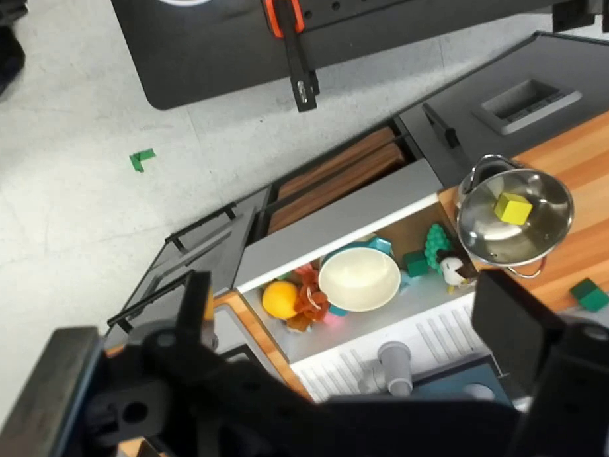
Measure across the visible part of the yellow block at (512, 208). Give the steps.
Actual span ≈ 4.3 cm
Edge pixels: (496, 203), (528, 214)
Apparent span = √((528 - 496)² + (214 - 203)²) = 34 px
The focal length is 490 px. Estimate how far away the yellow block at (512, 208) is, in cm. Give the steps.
Distance from the camera = focal length × actual span / apparent span = 490 × 4.3 / 34 = 62.0 cm
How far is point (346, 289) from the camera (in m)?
0.795
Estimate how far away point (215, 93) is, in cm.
49.9
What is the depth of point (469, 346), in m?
0.773
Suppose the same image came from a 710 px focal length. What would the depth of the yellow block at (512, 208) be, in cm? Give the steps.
Distance from the camera = focal length × actual span / apparent span = 710 × 4.3 / 34 = 89.8 cm
